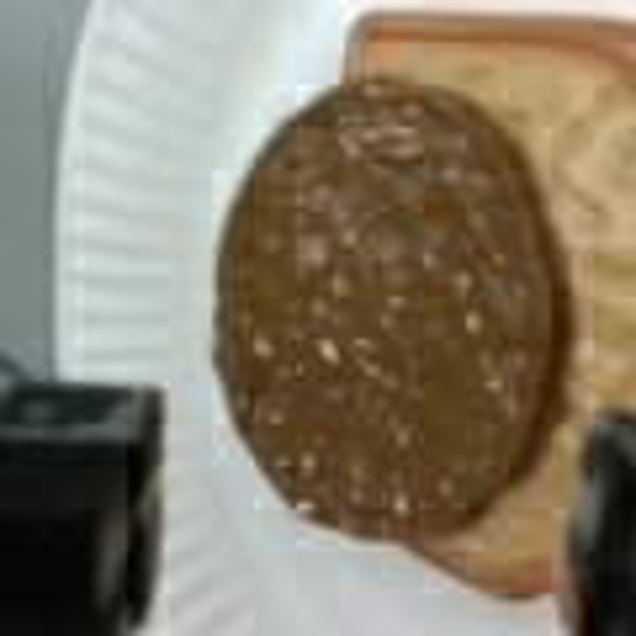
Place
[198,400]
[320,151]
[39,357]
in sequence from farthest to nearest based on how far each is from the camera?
1. [39,357]
2. [198,400]
3. [320,151]

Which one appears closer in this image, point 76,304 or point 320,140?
point 320,140

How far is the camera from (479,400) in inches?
4.50

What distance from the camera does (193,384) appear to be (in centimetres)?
18.3

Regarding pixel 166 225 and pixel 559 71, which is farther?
pixel 166 225

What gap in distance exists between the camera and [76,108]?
18.0 centimetres

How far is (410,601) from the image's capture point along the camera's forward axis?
0.149 m

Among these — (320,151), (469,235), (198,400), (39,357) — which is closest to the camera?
(469,235)

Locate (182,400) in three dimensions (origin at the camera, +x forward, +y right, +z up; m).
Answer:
(0.184, -0.037, -0.013)

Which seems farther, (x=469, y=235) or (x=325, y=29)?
(x=325, y=29)

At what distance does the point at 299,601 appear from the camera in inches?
6.48

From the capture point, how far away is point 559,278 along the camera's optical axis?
0.108 metres

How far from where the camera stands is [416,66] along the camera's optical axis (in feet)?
0.396

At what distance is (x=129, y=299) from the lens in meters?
0.185

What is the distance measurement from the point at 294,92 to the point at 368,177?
49mm

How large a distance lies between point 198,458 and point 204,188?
60 millimetres

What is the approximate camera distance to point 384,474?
0.111 metres

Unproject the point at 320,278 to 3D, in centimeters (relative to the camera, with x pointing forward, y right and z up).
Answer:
(11.1, -0.3, 0.9)

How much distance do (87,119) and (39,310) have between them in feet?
0.266

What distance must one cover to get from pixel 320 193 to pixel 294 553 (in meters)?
0.081

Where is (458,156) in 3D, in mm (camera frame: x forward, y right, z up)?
(114, 16, 27)

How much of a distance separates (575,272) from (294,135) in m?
0.053

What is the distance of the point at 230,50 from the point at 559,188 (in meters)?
0.086
